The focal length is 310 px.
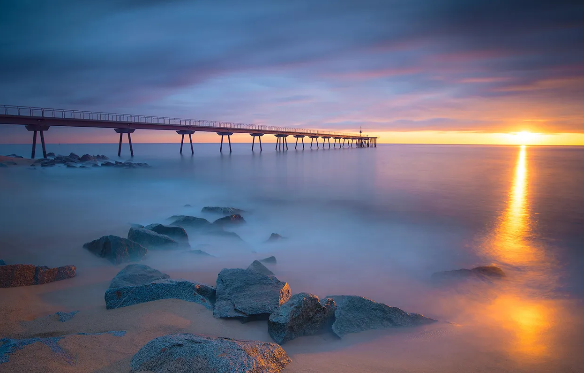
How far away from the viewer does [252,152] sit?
217ft

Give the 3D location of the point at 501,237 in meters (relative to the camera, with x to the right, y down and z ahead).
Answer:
(6.65, 1.61, 10.02)

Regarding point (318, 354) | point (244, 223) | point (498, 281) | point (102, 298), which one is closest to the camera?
point (318, 354)

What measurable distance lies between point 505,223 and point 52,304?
13.5m

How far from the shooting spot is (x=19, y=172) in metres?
22.4

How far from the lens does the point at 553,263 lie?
7.71m

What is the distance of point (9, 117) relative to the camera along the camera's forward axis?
26210mm

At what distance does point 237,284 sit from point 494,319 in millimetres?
4025

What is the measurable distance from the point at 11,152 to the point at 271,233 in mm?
90734

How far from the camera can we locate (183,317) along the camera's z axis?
3.83 m

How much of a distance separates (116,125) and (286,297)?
118 ft

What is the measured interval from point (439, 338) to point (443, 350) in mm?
288

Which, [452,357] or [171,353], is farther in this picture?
[452,357]

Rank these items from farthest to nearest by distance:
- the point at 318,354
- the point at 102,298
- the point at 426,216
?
the point at 426,216, the point at 102,298, the point at 318,354

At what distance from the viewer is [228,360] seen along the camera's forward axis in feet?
8.29

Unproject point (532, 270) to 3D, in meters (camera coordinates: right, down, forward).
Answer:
(5.53, 1.94, 7.26)

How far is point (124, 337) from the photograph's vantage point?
319cm

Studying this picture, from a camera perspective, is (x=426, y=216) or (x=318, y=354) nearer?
(x=318, y=354)

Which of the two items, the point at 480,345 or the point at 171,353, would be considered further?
the point at 480,345

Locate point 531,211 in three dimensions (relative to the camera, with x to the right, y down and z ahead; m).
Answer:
(10.31, 1.10, 13.60)

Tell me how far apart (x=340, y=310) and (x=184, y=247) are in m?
4.27

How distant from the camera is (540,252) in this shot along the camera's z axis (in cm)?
856

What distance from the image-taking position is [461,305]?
5.34 m
